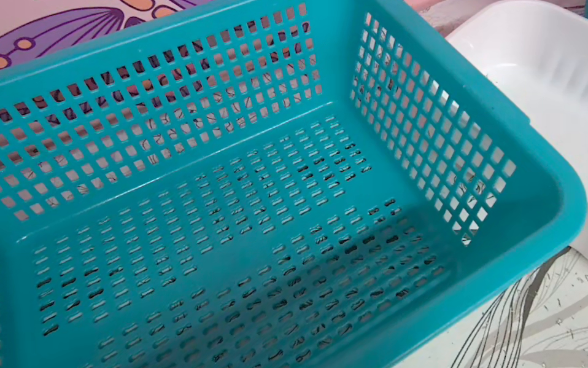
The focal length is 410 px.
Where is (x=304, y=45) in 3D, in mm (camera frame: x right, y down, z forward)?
(11, -106, 342)

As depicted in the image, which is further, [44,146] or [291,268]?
[44,146]

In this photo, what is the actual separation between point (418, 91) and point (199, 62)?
0.161 metres

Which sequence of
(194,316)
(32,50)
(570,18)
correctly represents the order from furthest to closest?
(32,50), (570,18), (194,316)

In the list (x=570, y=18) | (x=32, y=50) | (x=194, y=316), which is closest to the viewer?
(x=194, y=316)

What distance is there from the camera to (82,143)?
0.325 m

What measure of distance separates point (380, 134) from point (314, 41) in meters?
0.090

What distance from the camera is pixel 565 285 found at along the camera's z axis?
260mm

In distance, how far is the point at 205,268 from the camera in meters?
0.311

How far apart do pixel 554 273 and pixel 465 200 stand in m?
0.086

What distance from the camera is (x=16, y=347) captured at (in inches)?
11.86

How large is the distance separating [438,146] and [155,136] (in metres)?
0.214

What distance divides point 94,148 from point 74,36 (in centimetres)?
11.0

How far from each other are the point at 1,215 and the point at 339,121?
25.7 cm

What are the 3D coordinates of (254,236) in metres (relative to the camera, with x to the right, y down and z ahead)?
(-0.027, 0.037, 0.319)

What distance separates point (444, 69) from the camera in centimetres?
25.2

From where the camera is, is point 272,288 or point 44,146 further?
point 44,146

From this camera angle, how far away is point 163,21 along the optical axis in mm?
301

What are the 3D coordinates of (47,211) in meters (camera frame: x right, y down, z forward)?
(-0.177, 0.019, 0.346)

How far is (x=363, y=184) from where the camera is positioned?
12.98 inches

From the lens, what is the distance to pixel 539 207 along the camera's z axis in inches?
7.89

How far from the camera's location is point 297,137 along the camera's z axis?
0.367 metres

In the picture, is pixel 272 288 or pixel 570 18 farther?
pixel 570 18
